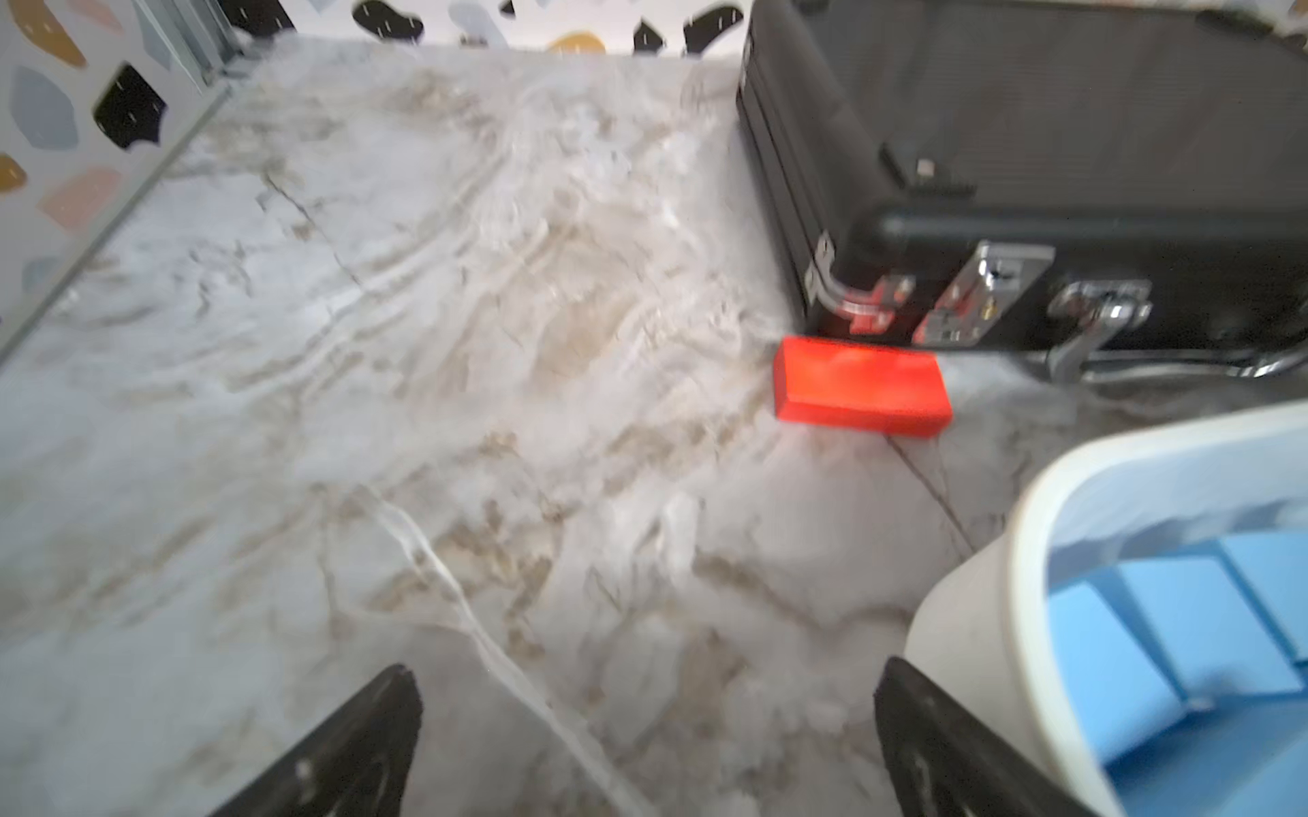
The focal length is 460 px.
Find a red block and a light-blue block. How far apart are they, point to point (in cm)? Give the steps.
Red block: pixel (838, 384), depth ≈ 16.9 cm
Light-blue block: pixel (1124, 699), depth ≈ 10.5 cm
Difference across the image ≈ 8.3 cm
Depth difference = 16.9 - 10.5 = 6.4 cm
Distance = √(difference across the image² + depth difference²) = √(8.3² + 6.4²) = 10.5 cm
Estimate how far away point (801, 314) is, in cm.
19.5
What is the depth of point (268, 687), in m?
0.122
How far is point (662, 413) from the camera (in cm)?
17.5
